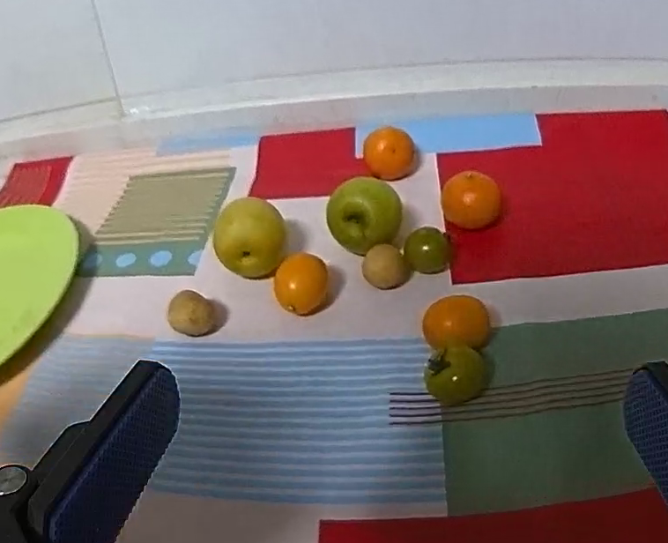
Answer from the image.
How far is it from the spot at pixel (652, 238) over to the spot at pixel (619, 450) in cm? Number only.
16.9
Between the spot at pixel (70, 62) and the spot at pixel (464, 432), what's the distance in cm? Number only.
47.8
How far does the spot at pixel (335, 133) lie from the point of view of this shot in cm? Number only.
46.0
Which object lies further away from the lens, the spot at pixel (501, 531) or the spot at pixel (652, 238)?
spot at pixel (652, 238)
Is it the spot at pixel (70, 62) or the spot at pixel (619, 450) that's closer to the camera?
spot at pixel (619, 450)
